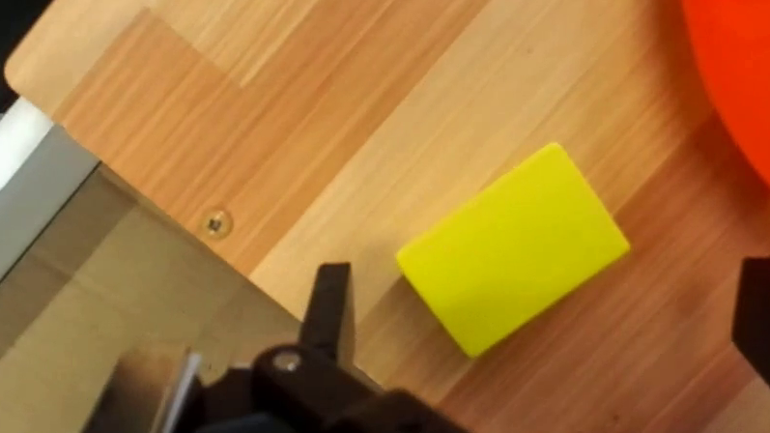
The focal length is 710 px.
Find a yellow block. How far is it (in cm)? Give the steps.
Pixel: (528, 239)
Edge pixels: (430, 309), (593, 193)
Span in the image = √((593 - 430)² + (309 - 193)²) = 200 px
Physical span ≈ 4.3 cm
Depth = focal length · physical span / span in the image = 710 · 4.3 / 200 = 15.3 cm
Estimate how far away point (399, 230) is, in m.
0.182
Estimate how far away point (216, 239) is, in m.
0.179
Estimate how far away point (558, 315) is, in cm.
18.8
